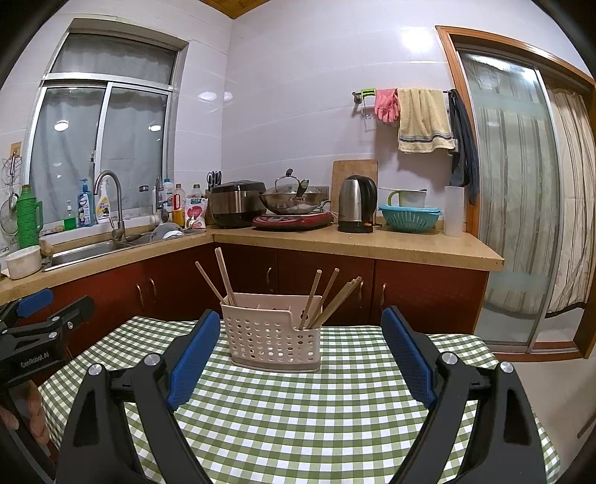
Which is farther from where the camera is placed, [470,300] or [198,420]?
[470,300]

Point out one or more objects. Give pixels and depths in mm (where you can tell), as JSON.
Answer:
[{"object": "glass sliding door", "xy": [522, 209]}, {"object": "green checked tablecloth", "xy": [298, 410], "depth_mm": 313}, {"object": "white perforated utensil holder", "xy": [274, 337], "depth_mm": 390}, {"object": "L-shaped counter", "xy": [354, 242], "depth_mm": 706}]

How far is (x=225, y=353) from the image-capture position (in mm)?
463

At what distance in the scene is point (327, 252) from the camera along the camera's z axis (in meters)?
0.73

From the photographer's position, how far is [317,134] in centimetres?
124.8

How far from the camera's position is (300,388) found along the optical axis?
0.36 metres

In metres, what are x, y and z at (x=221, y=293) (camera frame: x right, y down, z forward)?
(-0.390, 0.209, 1.071)

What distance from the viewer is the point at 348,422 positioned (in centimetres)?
28.0

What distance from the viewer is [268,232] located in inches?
37.40

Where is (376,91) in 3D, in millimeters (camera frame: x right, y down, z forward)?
(403, -841, 935)

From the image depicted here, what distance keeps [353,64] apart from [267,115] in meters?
0.69

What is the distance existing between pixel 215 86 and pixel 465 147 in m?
1.85

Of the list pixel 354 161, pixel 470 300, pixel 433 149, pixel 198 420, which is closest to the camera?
pixel 198 420

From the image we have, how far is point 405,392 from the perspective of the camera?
32.4 centimetres

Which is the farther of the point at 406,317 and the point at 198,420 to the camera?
the point at 406,317

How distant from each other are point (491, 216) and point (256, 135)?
5.470ft

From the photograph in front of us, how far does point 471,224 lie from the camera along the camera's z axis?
35.43 inches

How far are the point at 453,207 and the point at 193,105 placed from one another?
178.8cm
